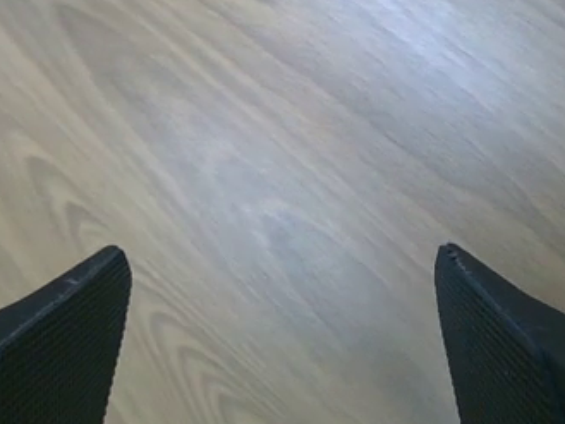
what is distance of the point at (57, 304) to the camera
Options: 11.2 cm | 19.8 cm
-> 11.2 cm
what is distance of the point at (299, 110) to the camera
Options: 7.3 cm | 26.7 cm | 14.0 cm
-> 26.7 cm
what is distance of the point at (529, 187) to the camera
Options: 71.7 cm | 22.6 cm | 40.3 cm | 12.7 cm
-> 22.6 cm
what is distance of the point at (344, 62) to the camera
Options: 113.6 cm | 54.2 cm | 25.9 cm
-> 25.9 cm
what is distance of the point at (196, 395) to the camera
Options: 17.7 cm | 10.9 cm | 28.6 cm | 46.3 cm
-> 28.6 cm
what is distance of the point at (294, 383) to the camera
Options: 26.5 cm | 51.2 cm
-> 26.5 cm
